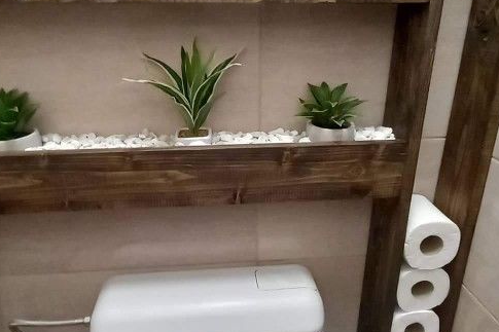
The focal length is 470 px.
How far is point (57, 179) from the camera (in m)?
0.697
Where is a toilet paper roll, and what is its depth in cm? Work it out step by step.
Location: (429, 235)
Edge pixels: (420, 194), (435, 268)
Size in pixels = sqrt((435 - 420)^2 + (268 - 194)^2) = 76 px
Real size: about 12.5 cm
Distance from the camera = focal length * real size / size in pixels = 470 * 12.5 / 76 = 77.3 cm
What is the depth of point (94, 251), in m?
0.840
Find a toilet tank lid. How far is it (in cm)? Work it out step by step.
Location: (206, 310)
Edge pixels: (91, 321), (321, 302)
Size in pixels = sqrt((321 - 91)^2 + (321 - 302)^2) = 231 px
Real size: about 37.8 cm
Distance from the camera = focal length * real size / size in pixels = 470 * 37.8 / 231 = 76.9 cm
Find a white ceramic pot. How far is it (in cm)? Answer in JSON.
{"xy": [13, 143], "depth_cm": 70.1}
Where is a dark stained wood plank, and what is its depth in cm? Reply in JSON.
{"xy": [407, 117], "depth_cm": 72.9}
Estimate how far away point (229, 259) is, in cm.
87.0
